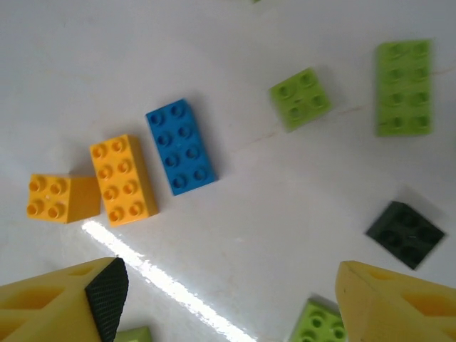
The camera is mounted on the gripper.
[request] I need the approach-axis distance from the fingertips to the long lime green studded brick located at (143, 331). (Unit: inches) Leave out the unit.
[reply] 2.7
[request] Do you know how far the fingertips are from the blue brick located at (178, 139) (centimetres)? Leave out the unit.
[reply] 12.6
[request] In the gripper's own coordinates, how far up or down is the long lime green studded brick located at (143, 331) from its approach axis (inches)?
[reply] down: 5.4
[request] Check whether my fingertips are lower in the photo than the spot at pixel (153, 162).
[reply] yes
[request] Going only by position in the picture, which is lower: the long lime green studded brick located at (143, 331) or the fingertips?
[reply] the long lime green studded brick located at (143, 331)
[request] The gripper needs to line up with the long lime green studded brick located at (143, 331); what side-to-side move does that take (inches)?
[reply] left: 2.6
